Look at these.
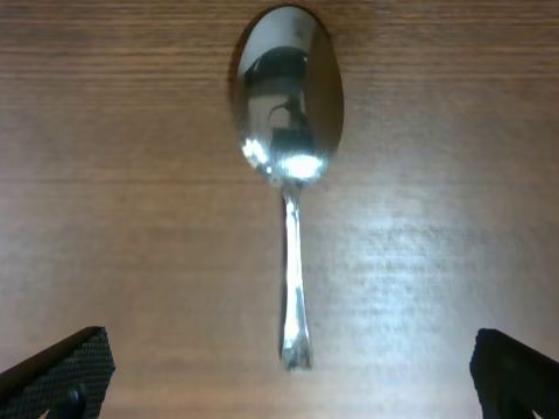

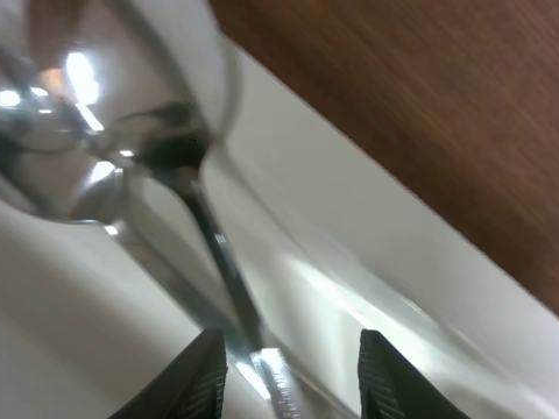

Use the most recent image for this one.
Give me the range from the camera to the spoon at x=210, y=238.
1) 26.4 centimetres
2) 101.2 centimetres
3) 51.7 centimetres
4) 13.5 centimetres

4) 13.5 centimetres

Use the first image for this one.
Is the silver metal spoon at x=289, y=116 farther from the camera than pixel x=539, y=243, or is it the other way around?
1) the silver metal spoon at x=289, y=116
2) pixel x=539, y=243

2) pixel x=539, y=243

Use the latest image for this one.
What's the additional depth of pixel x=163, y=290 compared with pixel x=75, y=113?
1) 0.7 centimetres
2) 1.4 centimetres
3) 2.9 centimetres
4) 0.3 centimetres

3) 2.9 centimetres

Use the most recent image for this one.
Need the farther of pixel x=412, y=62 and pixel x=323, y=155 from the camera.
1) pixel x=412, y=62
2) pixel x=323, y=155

1) pixel x=412, y=62

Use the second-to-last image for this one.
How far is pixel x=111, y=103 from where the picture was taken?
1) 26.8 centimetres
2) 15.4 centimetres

2) 15.4 centimetres

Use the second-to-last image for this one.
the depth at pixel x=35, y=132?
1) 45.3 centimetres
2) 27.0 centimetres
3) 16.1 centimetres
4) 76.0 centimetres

3) 16.1 centimetres

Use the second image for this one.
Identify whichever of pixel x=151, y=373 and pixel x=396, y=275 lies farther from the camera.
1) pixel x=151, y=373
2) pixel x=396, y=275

1) pixel x=151, y=373

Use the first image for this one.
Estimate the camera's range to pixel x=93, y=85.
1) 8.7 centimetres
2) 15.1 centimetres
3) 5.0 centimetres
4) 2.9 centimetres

2) 15.1 centimetres

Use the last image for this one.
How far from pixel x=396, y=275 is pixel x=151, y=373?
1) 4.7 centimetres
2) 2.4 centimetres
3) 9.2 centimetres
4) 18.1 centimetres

3) 9.2 centimetres

